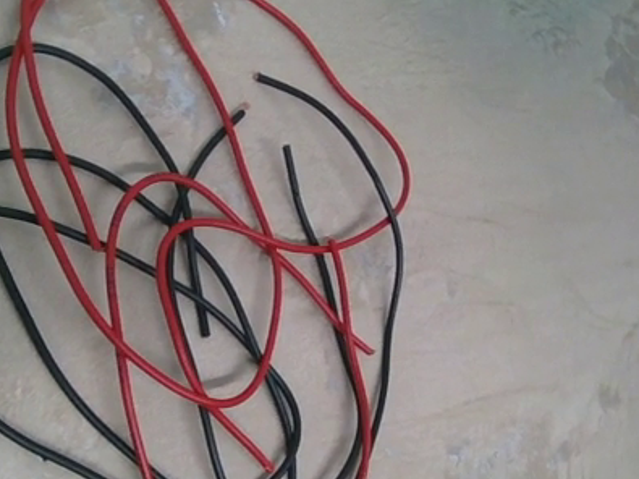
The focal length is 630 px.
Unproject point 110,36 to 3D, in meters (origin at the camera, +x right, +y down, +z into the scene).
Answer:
(-0.078, -0.075, 0.233)

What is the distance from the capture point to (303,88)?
28.8cm

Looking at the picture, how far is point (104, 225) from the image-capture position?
0.217m

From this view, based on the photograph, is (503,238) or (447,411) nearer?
(447,411)

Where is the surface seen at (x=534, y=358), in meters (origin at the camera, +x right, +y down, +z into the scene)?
(0.117, 0.065, 0.352)

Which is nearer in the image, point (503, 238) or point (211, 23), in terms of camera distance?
point (211, 23)

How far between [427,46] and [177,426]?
237 mm

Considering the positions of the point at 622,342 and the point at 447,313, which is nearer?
the point at 447,313

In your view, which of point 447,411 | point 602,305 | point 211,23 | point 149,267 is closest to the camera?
point 149,267

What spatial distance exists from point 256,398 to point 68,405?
73 mm

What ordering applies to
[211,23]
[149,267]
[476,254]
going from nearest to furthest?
[149,267], [211,23], [476,254]

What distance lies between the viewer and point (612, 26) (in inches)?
18.83

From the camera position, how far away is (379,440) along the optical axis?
0.274 meters

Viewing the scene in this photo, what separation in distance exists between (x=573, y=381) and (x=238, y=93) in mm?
251

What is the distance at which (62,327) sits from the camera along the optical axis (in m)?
0.200

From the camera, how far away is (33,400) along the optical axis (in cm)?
19.0

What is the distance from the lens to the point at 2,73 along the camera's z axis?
20.6cm

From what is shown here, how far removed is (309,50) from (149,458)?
0.619 feet

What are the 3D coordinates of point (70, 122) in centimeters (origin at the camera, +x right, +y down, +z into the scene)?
(-8.7, -4.1, 21.7)

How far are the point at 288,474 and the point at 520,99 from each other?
262 mm

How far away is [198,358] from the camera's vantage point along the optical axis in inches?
8.99

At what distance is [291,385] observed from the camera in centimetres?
25.1

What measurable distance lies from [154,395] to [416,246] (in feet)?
0.497
